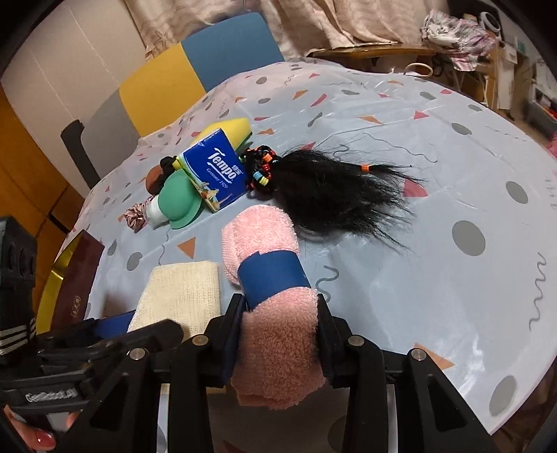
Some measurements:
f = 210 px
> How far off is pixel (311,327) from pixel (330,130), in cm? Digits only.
22.3
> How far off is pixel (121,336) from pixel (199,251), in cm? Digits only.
12.0
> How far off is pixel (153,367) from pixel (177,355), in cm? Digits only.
1.2
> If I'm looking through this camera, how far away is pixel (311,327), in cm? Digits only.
9.1
